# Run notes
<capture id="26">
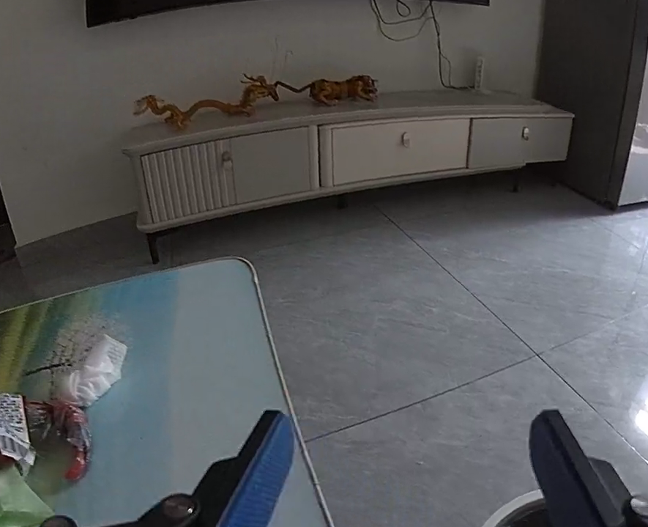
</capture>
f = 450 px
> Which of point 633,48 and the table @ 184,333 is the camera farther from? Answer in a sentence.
The more distant is point 633,48.
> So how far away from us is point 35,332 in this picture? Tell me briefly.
Looks like 0.42 m.
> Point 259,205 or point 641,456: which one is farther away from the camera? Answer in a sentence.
That's point 259,205.
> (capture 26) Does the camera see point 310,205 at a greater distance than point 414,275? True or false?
True.
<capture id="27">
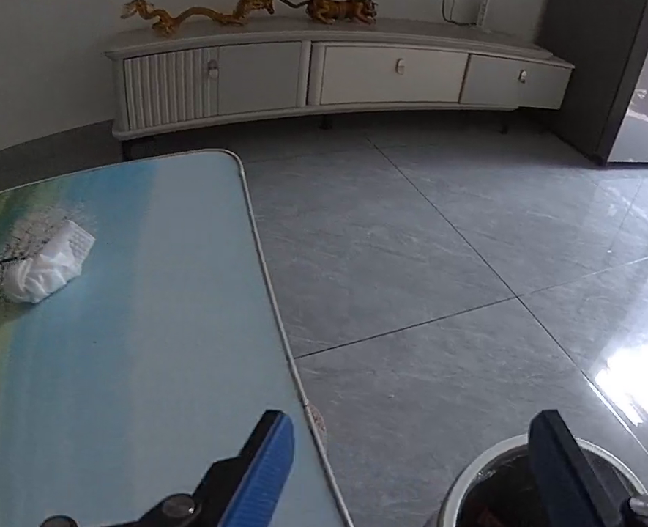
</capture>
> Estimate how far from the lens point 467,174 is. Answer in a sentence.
That's 1.46 m.
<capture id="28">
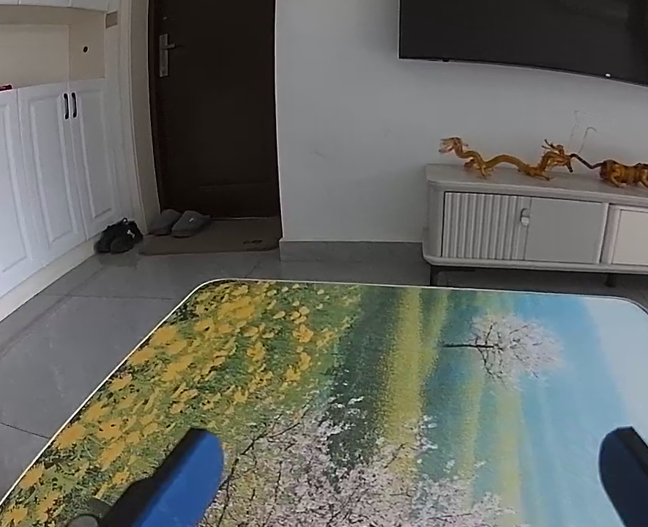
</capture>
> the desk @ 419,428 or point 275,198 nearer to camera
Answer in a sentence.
That's the desk @ 419,428.
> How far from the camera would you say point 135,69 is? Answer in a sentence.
The depth is 2.28 m.
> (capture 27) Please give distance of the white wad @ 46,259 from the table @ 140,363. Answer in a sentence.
I'd say 0.11 m.
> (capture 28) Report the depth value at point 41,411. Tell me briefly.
Looks like 1.10 m.
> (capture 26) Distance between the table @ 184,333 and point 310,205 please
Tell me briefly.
Just about 1.41 m.
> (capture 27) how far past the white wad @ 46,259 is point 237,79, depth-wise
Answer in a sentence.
It's 1.05 m farther away.
